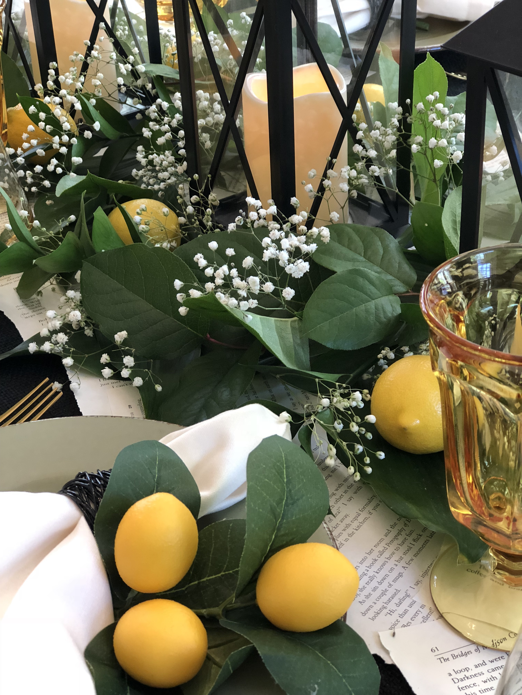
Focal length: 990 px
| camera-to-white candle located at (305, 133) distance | 71.4 centimeters |
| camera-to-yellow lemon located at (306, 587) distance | 44.0 centimeters |
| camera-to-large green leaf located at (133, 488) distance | 48.1 centimeters |
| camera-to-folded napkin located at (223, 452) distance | 52.2 centimeters |
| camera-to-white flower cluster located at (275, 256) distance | 64.4 centimeters |
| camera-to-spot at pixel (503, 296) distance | 50.0 centimeters |
